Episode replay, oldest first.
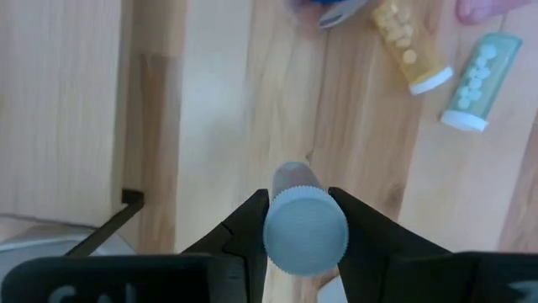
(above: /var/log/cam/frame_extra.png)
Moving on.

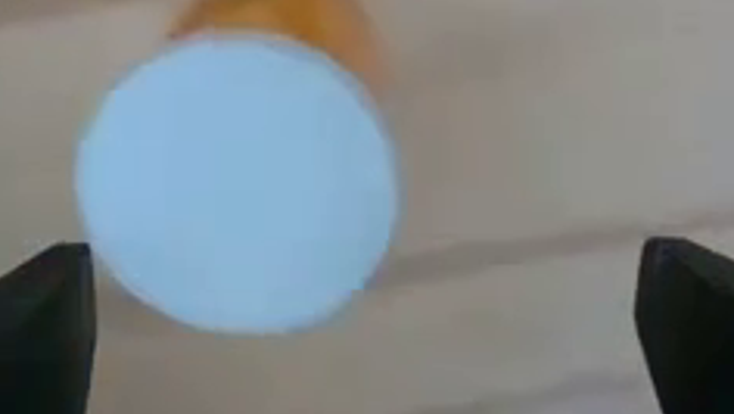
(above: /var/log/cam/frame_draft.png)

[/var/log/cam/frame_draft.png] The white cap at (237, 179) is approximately 4.6 cm in width.
